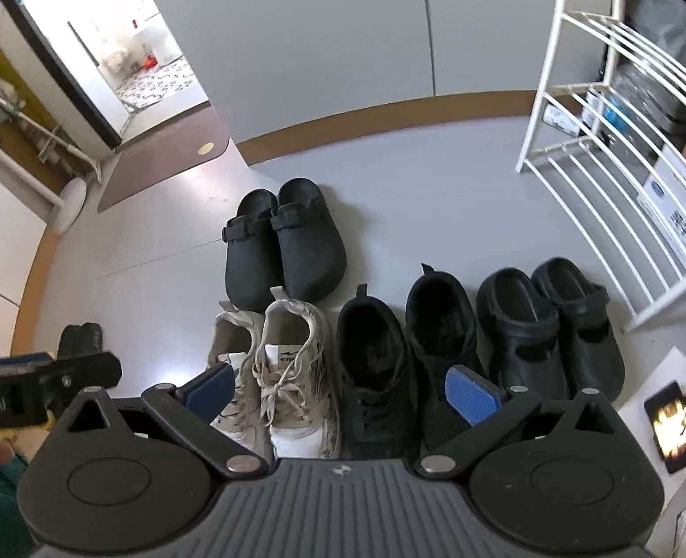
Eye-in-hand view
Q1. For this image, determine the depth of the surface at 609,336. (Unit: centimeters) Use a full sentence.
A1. In camera coordinates, the surface at 609,336 has a depth of 38.4 cm.

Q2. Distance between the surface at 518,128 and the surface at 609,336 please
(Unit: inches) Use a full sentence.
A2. A straight line from the surface at 518,128 to the surface at 609,336 would be 22.8 in long.

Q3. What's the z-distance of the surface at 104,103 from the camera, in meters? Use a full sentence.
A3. The distance from the camera to the surface at 104,103 is 1.037 m.

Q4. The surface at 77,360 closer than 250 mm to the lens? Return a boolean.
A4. true

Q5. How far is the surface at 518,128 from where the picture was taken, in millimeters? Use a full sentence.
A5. Looking through the camera, the surface at 518,128 is about 707 mm away.

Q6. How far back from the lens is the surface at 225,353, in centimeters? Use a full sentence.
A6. Measured from the camera, the surface at 225,353 is 51.3 cm away.

